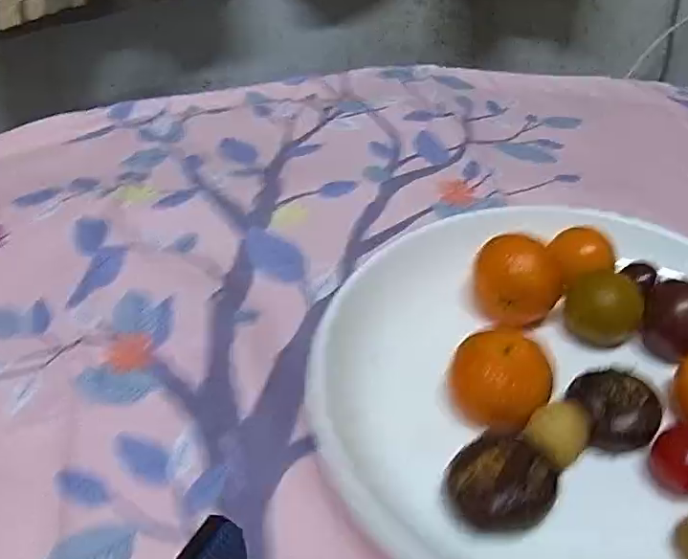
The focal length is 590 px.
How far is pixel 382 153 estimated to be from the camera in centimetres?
42.4

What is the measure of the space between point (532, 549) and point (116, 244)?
0.296m

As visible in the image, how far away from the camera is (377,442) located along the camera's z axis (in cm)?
22.4

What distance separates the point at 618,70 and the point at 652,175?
73.0 cm

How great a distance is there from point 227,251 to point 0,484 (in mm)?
182

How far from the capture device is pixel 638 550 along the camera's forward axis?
18.3 cm

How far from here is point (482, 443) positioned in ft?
0.680

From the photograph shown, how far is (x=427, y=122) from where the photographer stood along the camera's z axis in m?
0.460

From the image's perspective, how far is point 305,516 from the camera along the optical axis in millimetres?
208

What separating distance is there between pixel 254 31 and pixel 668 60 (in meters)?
0.773

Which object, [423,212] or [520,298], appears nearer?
[520,298]

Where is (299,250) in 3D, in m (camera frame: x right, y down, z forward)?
(-0.026, -0.017, 0.343)

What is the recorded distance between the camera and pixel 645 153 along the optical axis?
45.3cm

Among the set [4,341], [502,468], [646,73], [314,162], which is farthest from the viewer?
[646,73]

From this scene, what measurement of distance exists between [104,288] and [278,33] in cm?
71.5

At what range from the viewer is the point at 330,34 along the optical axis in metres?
0.928

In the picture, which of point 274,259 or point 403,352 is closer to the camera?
point 403,352

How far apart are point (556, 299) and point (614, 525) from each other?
11.5 cm

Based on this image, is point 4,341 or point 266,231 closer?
point 4,341

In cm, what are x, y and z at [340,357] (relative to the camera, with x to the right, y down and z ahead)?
(-0.2, 3.2, 24.4)

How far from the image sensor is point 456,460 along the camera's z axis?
0.205 metres

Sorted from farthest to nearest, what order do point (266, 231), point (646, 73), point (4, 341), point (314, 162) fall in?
point (646, 73) > point (314, 162) > point (266, 231) > point (4, 341)

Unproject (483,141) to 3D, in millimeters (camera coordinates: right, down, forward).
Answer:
(106, -111, 447)
